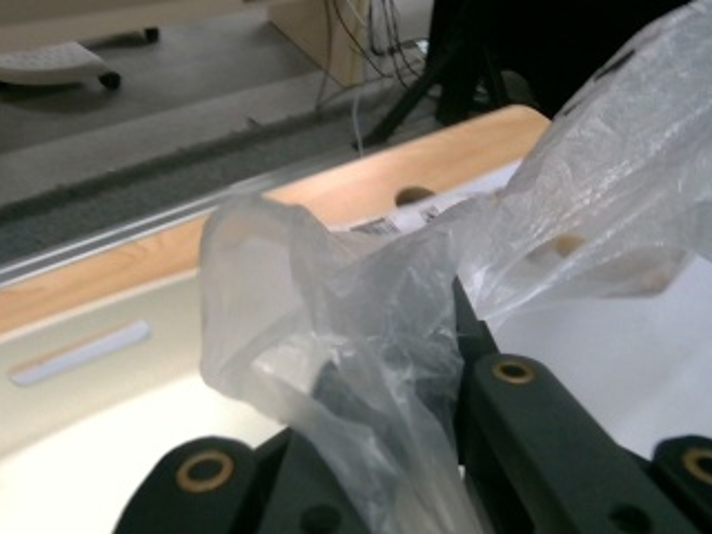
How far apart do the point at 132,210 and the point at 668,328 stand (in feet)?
3.938

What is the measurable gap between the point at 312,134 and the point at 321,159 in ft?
0.401

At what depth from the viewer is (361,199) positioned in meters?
0.483

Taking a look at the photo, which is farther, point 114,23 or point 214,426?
point 114,23

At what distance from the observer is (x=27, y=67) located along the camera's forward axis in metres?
1.412

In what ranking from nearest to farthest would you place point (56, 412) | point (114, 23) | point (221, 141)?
point (56, 412) → point (114, 23) → point (221, 141)

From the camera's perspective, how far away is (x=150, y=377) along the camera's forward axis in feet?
0.994

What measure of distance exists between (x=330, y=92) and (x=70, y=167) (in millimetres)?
845

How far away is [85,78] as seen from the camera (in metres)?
1.489

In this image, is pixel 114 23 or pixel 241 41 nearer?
pixel 114 23

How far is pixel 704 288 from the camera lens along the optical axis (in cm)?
42.4

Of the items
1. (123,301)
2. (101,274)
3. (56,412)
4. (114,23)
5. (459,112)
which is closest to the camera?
(123,301)

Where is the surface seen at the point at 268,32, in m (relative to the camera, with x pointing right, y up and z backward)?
(-0.346, 0.925, -1.895)

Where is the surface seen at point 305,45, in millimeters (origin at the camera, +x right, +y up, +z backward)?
(-188, 832, -1809)

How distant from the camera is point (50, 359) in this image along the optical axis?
0.825ft

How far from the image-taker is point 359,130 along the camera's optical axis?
1540 millimetres

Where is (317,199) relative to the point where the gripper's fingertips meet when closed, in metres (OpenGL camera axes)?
(-0.048, 0.075, -0.365)

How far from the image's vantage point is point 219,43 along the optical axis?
180.6 cm

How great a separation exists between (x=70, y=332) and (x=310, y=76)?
1631mm

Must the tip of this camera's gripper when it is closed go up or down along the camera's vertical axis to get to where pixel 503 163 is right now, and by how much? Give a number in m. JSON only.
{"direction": "up", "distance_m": 0.124}

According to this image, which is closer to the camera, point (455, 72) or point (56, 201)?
point (56, 201)

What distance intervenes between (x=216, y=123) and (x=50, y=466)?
1364 millimetres

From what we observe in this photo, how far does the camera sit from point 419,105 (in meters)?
1.674

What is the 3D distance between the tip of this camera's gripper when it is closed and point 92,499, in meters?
0.256

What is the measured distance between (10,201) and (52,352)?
4.007ft

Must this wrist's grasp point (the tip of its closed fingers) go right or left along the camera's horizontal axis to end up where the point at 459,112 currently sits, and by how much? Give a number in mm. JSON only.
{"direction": "right", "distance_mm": 330}

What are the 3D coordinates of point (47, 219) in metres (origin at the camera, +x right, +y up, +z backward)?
(-0.764, 0.119, -1.191)
